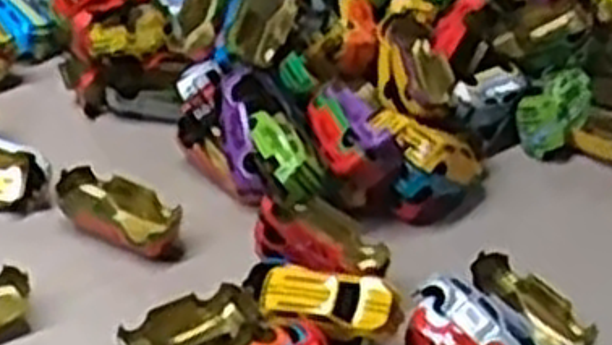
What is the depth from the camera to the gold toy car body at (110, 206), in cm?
58.5
